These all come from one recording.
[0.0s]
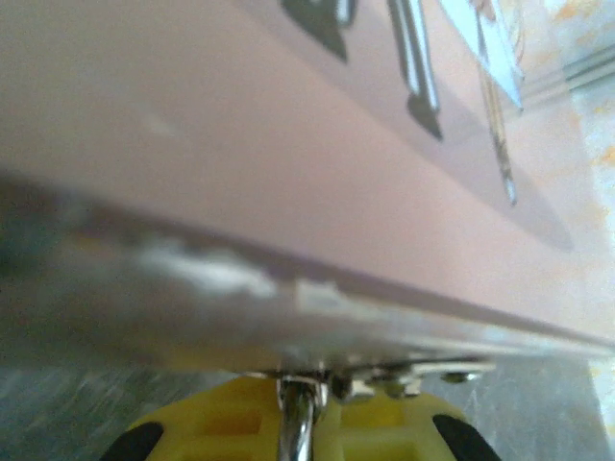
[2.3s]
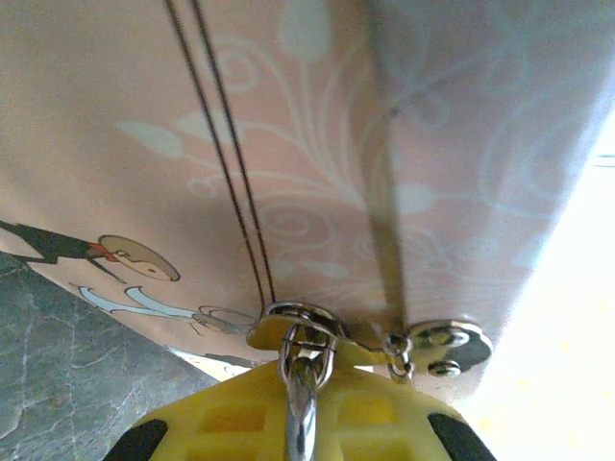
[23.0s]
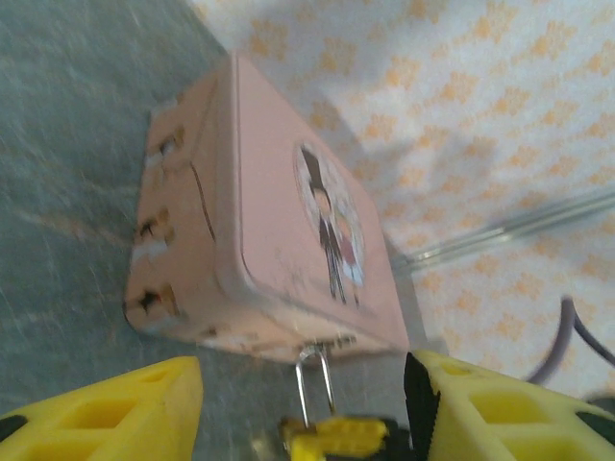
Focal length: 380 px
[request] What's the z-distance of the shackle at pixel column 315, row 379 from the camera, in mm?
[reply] 353 mm
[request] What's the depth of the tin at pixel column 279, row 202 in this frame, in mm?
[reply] 224 mm
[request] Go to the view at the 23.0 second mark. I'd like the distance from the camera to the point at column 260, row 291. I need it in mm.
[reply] 177 mm
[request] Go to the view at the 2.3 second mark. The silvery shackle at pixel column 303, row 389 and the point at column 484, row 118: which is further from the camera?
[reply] The silvery shackle at pixel column 303, row 389
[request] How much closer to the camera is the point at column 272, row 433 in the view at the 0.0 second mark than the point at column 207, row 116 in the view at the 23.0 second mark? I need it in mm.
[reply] 175 mm
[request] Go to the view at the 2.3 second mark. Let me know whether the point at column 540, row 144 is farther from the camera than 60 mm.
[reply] No
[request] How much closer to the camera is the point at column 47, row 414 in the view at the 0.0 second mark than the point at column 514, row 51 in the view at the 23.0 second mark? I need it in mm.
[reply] 428 mm
